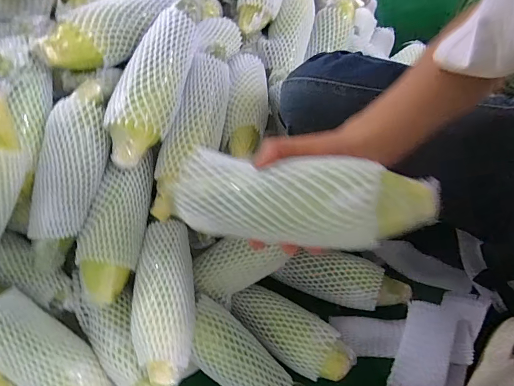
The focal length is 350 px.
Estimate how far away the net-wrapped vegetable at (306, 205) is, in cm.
29.7
